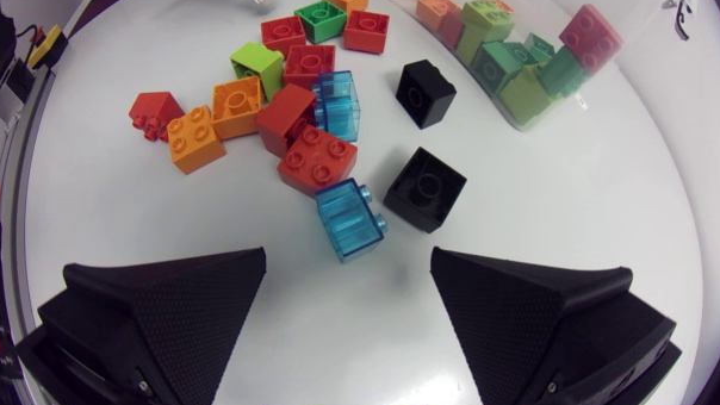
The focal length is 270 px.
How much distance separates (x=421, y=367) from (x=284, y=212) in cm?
11.5

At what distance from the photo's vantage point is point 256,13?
205 millimetres

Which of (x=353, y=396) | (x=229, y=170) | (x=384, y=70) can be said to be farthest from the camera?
(x=384, y=70)

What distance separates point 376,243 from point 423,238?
43 millimetres

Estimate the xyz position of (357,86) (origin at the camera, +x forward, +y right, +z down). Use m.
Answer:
(0.178, -0.002, -0.081)

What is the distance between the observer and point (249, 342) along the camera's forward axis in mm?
121

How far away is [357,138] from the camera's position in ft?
0.523

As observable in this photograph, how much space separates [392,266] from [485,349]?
80 millimetres

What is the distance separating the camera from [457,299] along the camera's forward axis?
84 millimetres

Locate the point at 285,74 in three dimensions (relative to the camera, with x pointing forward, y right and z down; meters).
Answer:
(0.149, -0.046, -0.078)

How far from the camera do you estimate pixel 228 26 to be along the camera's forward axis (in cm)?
19.7

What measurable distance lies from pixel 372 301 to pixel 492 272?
3.24 inches

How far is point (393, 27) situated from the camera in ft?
0.678

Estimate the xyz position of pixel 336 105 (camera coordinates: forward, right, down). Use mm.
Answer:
(135, -12, -51)

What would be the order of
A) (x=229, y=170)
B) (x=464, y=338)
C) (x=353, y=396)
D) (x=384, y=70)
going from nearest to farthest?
1. (x=464, y=338)
2. (x=353, y=396)
3. (x=229, y=170)
4. (x=384, y=70)

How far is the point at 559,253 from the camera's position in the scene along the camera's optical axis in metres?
0.151

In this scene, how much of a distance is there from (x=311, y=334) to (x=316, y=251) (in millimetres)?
44

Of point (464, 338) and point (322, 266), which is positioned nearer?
point (464, 338)

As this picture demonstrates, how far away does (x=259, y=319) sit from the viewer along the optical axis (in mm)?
126

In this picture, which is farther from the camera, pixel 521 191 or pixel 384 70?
pixel 384 70

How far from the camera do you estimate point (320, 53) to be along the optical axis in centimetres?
16.5

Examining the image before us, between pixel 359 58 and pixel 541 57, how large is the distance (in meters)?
0.134

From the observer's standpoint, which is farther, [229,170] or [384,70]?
[384,70]
